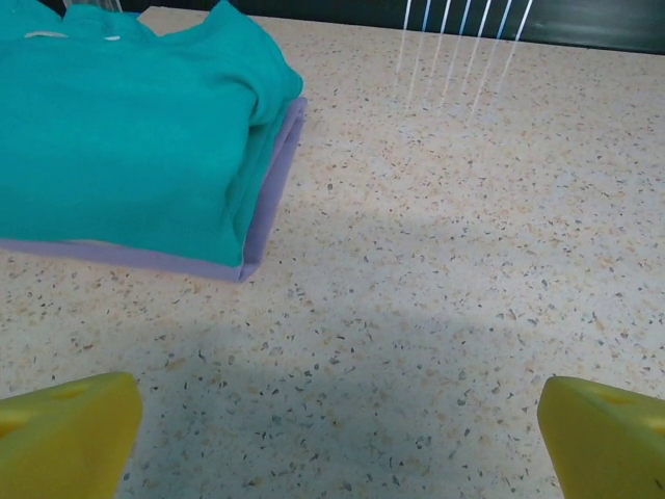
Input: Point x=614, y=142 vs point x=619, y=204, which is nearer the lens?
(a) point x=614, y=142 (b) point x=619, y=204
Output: (b)
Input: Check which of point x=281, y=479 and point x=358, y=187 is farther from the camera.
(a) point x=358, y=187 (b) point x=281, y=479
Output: (a)
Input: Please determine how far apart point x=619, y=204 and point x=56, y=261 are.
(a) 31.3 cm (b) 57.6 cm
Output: (a)
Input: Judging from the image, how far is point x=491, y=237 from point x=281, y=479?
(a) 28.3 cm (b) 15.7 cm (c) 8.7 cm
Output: (b)
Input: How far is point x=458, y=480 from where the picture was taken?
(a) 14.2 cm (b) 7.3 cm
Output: (a)
